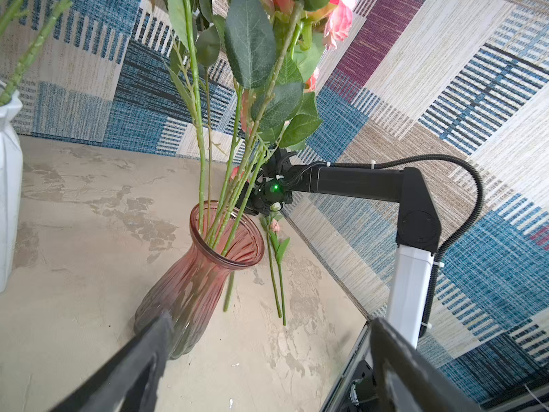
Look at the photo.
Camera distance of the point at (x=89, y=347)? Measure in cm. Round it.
about 30 centimetres

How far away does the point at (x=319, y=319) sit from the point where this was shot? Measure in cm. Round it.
about 60 centimetres

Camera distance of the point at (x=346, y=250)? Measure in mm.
about 819 millimetres

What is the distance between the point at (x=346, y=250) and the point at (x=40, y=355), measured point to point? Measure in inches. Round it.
about 30 inches

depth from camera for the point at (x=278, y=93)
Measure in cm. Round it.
about 22 centimetres

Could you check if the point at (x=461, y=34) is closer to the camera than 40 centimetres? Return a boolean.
false

